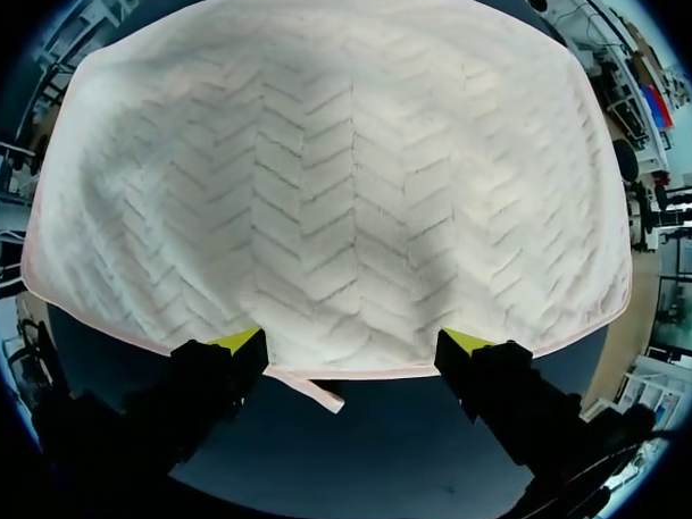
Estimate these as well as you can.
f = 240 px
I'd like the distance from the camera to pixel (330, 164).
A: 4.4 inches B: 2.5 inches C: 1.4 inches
A
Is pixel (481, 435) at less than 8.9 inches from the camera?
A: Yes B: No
A
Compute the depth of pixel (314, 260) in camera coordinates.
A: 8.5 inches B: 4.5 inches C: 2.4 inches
B
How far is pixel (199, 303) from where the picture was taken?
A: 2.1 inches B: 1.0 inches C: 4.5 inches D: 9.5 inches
C
